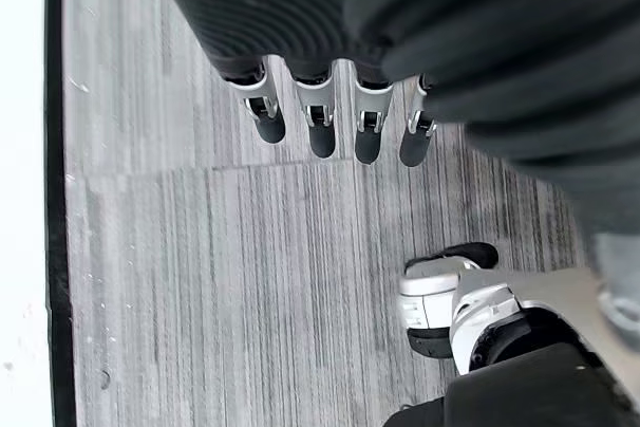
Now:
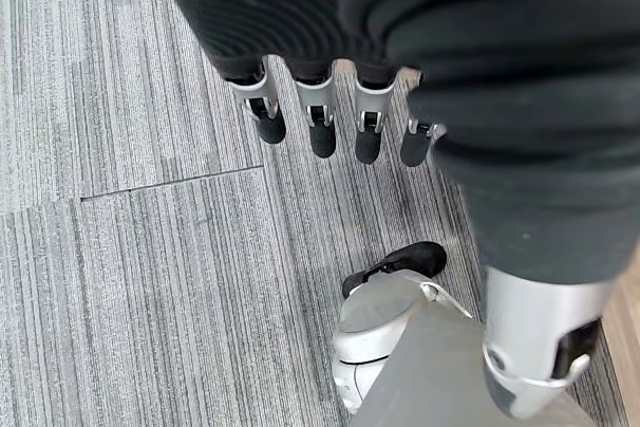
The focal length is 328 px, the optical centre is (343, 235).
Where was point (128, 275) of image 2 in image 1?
[243, 232]
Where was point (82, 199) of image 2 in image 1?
[214, 168]
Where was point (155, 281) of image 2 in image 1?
[263, 240]
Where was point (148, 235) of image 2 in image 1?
[260, 203]
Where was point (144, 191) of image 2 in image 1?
[260, 169]
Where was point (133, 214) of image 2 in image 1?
[251, 185]
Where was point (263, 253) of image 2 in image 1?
[345, 229]
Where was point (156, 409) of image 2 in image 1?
[256, 334]
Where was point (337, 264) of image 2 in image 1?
[403, 248]
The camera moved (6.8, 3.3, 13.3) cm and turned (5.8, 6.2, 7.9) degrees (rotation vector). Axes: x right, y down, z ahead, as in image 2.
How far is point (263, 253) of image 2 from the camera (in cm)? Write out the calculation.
Match in image 1: (345, 229)
Lens distortion: small
Without the rotation = (345, 229) rotated by (-5.8, -6.2, -7.9) degrees = (311, 264)
Shift in x = 311 - 263 = 48 px
Pixels from centre = 311 - 343 = -32 px
Depth = (focal length * move right - pixels from centre * move ahead) / shift = (328 * 6.8 - (-32) * 13.3) / 48 = (2230.4 - (-425.6)) / 48 = 2656 / 48 = 55.3 cm
